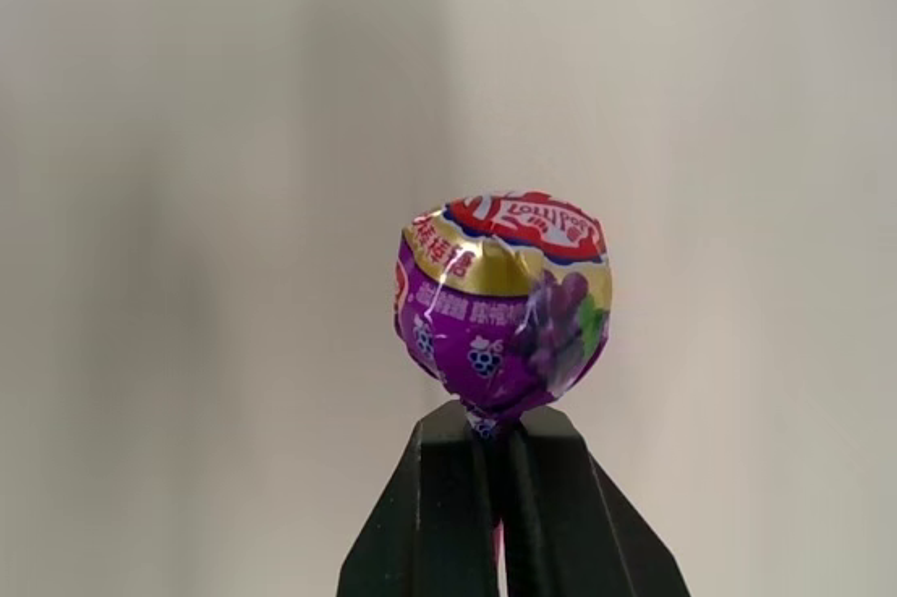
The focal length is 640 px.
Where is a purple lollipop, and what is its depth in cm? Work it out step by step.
Pixel: (504, 308)
Edges: (494, 194), (512, 420)
Size in pixels = √((512 - 494)² + (420 - 194)²) = 227 px
Physical size ≈ 2.8 cm
Distance = focal length × physical size / size in pixels = 640 × 2.8 / 227 = 7.9 cm
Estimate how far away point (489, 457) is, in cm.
8.2
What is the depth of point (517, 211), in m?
0.08
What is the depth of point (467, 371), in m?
0.08
